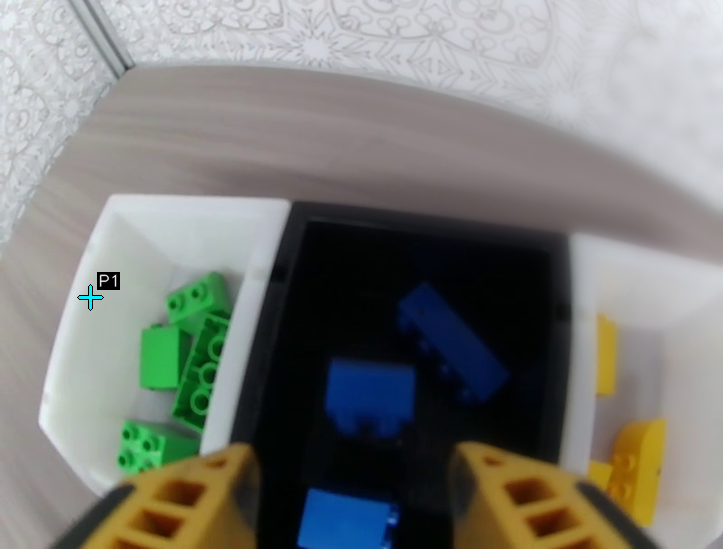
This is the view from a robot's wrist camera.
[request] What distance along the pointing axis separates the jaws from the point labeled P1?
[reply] Roughly 0.087 m.
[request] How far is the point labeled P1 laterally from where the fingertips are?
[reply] 0.150 m to the left.
